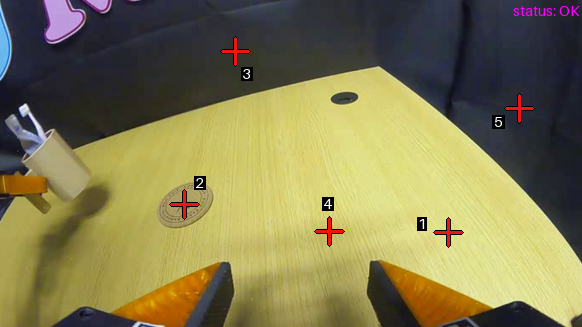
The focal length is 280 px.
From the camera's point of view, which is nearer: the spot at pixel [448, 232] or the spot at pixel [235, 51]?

spot at pixel [448, 232]

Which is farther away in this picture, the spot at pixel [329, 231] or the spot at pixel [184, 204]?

spot at pixel [184, 204]

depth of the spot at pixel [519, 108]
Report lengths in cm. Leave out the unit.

39.6

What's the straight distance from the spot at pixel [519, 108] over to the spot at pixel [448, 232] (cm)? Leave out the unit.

41.0

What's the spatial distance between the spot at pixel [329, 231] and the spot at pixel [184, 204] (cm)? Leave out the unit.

19.2

